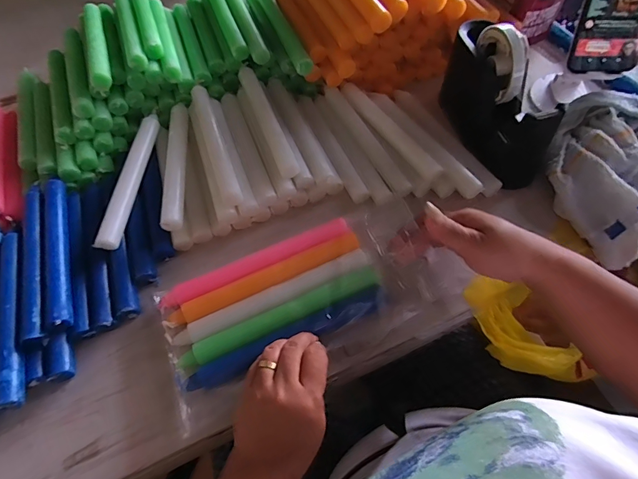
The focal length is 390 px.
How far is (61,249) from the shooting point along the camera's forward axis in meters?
0.423

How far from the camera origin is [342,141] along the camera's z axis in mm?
501

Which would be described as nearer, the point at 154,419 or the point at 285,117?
the point at 154,419

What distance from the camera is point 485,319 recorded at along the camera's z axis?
0.405m

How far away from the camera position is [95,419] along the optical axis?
1.197 ft

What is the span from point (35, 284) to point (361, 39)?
44.6 centimetres

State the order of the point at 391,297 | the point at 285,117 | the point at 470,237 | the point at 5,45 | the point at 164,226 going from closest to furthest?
1. the point at 470,237
2. the point at 391,297
3. the point at 164,226
4. the point at 285,117
5. the point at 5,45

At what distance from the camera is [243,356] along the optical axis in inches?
14.61

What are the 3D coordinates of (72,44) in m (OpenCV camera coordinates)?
(-0.350, -0.278, 0.555)

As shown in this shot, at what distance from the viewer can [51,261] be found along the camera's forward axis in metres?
0.410

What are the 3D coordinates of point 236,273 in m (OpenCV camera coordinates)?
(-0.087, 0.036, 0.412)

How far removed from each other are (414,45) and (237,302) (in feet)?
1.386

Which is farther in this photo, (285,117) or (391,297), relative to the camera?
(285,117)

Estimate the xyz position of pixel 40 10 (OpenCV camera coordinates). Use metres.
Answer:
(-0.545, -0.448, 0.765)

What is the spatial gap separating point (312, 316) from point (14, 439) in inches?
11.69

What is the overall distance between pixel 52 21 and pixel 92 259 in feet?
1.995

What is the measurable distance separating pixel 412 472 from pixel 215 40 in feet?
1.918

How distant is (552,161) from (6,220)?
2.068 ft

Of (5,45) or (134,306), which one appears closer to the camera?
(134,306)

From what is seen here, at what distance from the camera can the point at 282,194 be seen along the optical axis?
1.460 ft

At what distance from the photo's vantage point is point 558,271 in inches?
12.79

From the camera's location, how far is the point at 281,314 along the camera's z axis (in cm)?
38.4

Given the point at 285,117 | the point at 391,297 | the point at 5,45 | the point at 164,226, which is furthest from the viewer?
the point at 5,45
